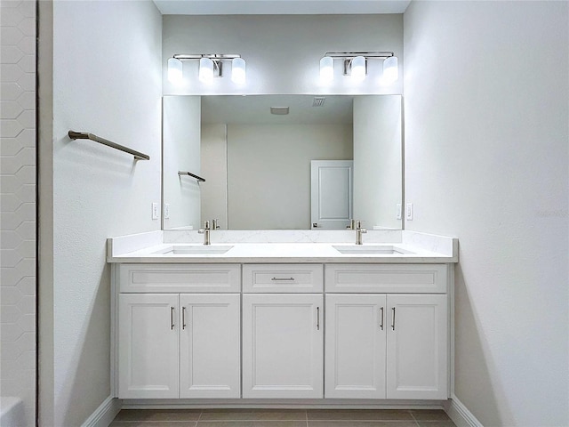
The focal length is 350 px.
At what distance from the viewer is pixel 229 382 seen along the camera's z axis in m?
1.75

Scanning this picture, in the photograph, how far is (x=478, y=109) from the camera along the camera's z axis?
1.51 meters

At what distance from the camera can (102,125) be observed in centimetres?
164

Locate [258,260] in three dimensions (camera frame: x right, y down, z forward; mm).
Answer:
(-132, 236, 1756)

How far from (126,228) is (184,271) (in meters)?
0.44

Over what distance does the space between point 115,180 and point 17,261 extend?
1.90ft

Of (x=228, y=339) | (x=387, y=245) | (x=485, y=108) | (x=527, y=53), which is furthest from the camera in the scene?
(x=387, y=245)

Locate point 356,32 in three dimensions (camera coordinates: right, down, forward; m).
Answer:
(0.50, -1.25, 2.40)

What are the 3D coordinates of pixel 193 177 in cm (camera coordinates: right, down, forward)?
(-64, -25, 246)

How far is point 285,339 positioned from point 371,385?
0.49 m

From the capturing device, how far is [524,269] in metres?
1.24

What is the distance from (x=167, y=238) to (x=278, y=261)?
3.27 feet

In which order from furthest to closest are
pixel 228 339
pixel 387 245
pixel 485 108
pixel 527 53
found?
pixel 387 245 > pixel 228 339 > pixel 485 108 > pixel 527 53

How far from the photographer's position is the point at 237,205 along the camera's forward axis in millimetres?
2461

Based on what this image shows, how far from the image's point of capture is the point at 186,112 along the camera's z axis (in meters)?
2.45

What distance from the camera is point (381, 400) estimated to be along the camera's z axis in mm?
1835

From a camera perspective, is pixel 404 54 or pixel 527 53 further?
pixel 404 54

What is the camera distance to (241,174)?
2.46 meters

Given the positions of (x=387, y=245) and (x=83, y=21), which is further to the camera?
(x=387, y=245)

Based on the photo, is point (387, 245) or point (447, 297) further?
point (387, 245)

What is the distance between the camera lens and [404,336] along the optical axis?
1.75 m

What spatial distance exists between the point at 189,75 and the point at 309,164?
3.42 ft

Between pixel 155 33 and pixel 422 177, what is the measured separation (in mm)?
1955
